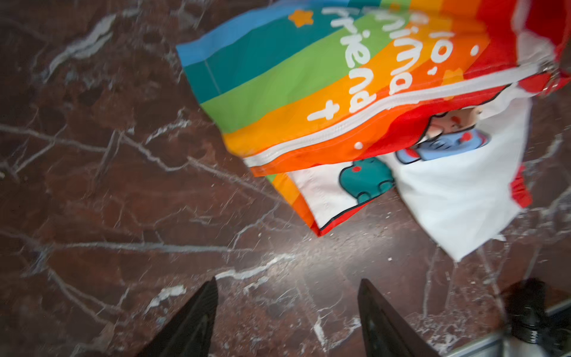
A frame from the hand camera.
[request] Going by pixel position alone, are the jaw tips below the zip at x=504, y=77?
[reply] yes
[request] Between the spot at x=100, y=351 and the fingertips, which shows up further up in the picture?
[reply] the fingertips
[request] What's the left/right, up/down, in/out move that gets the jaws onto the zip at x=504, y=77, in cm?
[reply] 21.3 cm right, then 8.2 cm up, then 14.7 cm forward
